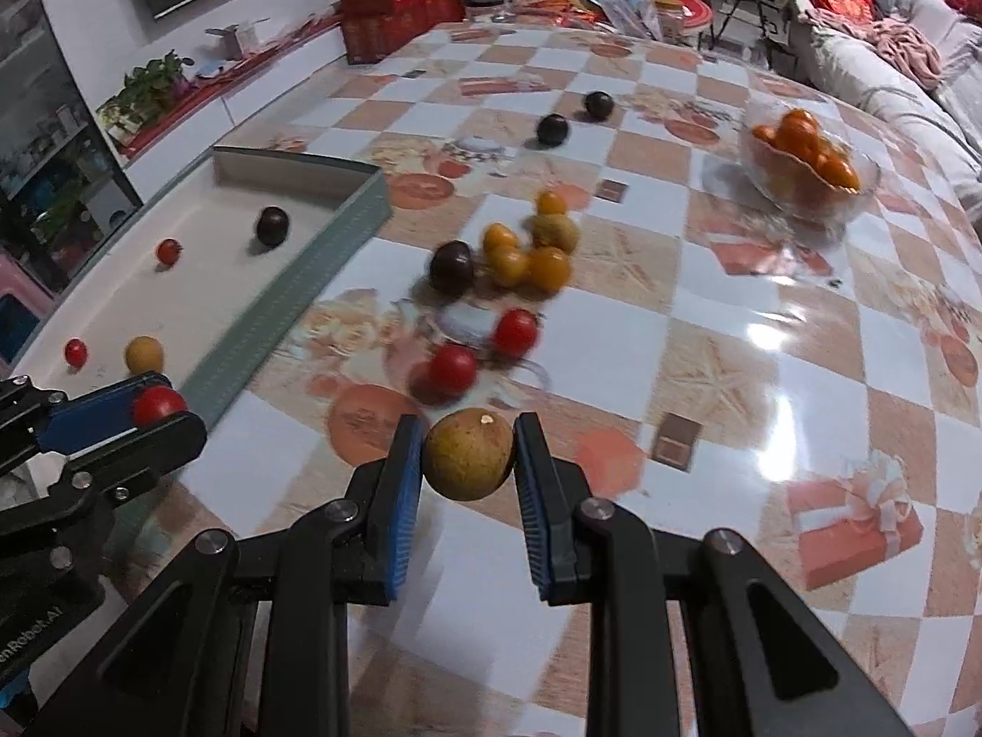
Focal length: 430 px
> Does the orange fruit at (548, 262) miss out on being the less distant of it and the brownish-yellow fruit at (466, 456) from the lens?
yes
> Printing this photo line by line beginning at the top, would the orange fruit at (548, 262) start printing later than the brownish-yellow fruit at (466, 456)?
no
